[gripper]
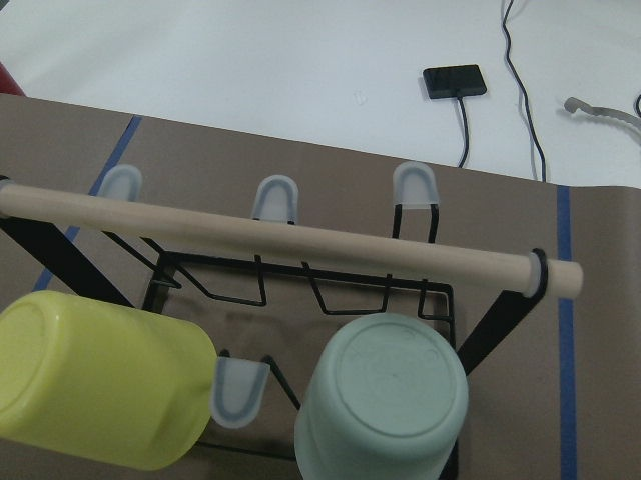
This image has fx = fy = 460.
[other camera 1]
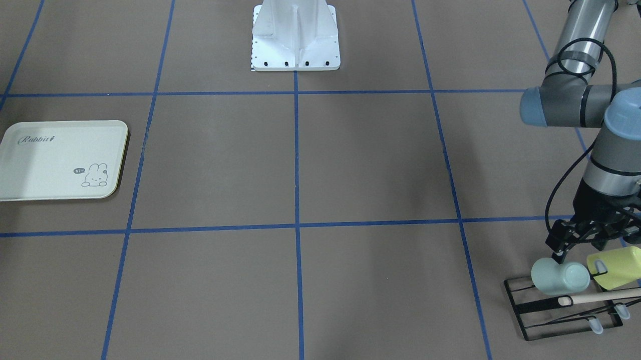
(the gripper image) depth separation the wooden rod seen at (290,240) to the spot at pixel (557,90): 0.42 m.
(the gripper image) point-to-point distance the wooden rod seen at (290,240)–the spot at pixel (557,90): 0.56 m.
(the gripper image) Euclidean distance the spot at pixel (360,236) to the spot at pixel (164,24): 0.65 m.
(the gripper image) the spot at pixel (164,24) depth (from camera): 0.69 m.
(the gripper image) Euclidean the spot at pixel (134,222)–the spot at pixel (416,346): 0.12 m.
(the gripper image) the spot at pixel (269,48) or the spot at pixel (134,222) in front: The spot at pixel (134,222).
